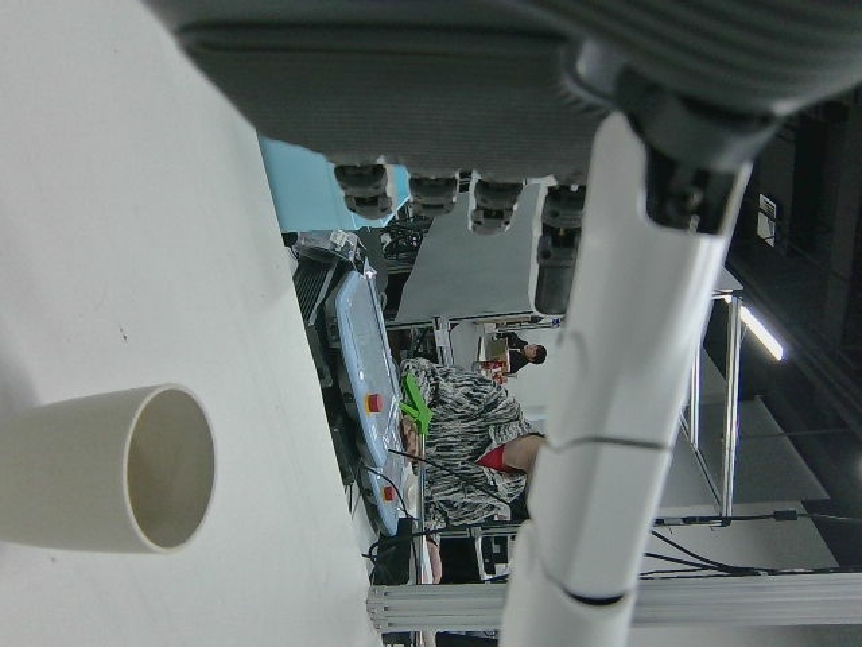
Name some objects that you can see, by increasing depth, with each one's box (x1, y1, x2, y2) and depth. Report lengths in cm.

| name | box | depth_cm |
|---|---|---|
| white cup | [0, 386, 214, 553] | 27.2 |
| light blue box | [259, 136, 409, 232] | 70.9 |
| red emergency stop button | [365, 394, 384, 414] | 93.2 |

